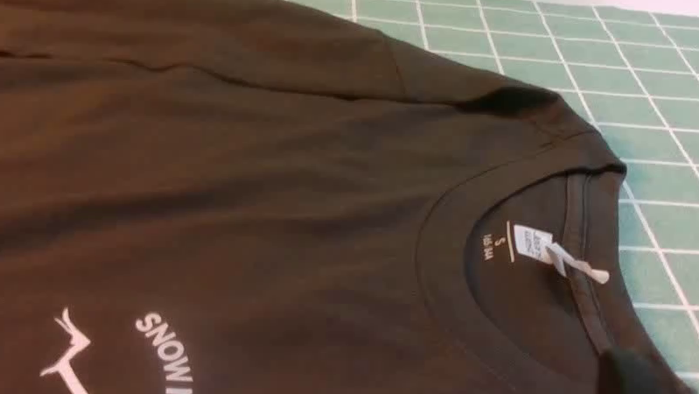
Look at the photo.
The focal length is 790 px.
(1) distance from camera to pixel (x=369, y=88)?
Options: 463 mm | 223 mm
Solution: 463 mm
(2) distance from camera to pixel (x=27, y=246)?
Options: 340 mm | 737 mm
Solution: 340 mm
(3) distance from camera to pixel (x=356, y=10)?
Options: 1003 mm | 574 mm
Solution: 574 mm
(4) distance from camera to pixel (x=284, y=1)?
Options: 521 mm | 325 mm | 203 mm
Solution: 521 mm
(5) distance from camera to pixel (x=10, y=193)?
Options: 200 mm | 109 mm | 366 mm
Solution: 366 mm
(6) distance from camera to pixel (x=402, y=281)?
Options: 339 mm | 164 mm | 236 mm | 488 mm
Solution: 339 mm
